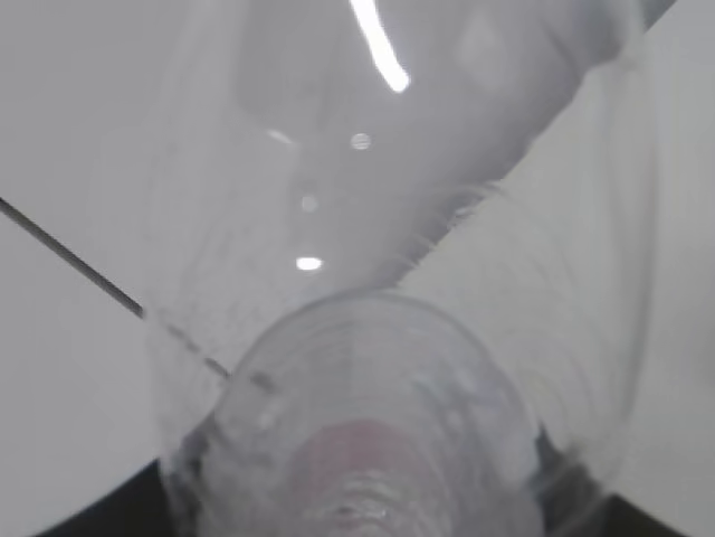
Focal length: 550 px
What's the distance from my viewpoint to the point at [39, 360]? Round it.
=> Looking through the camera, the point at [39, 360] is about 37 cm away.
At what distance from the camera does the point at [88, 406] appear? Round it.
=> Seen from the camera, the point at [88, 406] lies at a depth of 39 cm.
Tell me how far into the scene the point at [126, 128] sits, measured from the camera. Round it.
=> The range from the camera to the point at [126, 128] is 35 cm.
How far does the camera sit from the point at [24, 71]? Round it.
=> Along the camera's viewing axis, the point at [24, 71] is 32 cm out.
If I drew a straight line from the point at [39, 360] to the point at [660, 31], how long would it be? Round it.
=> Going straight from the point at [39, 360] to the point at [660, 31] covers 51 cm.
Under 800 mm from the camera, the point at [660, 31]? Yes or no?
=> yes
